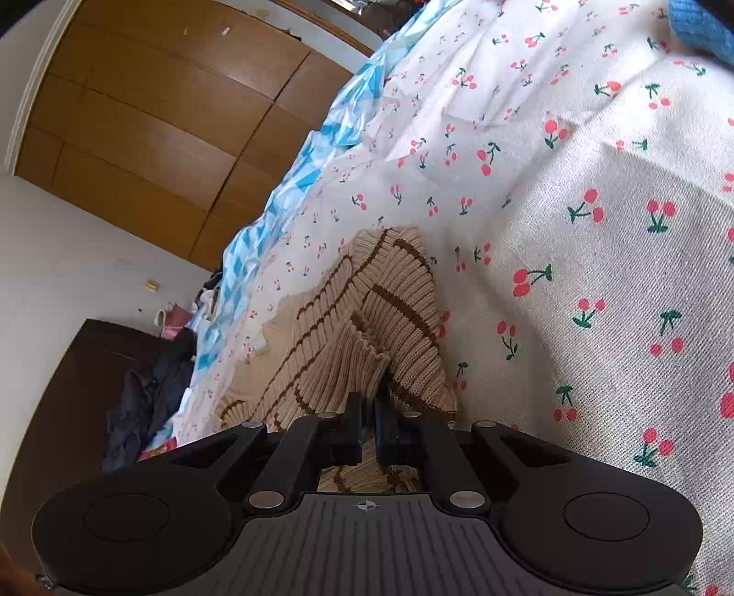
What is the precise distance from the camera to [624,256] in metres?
0.09

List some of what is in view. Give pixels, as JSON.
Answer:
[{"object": "sweater", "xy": [348, 330]}]

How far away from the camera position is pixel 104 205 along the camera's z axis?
180.1 cm

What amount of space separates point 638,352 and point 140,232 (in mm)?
2644

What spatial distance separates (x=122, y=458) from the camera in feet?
2.24

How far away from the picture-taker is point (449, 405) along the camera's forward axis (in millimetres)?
135

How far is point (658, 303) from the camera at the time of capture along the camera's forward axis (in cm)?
7.3

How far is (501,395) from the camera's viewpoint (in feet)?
0.41

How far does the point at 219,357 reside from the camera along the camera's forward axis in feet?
2.01

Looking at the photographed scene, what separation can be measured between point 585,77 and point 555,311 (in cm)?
12.0

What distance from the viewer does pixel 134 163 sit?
171.0 cm

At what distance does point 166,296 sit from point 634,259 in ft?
7.31

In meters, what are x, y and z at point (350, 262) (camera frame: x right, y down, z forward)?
(-0.013, -0.040, 0.250)

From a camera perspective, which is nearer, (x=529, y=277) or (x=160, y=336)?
(x=529, y=277)

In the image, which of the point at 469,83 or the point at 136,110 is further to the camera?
the point at 136,110

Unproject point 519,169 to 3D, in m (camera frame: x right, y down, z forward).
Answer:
(0.067, -0.065, 0.130)

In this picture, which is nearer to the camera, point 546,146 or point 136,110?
point 546,146

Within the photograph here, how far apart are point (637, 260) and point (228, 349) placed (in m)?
0.61
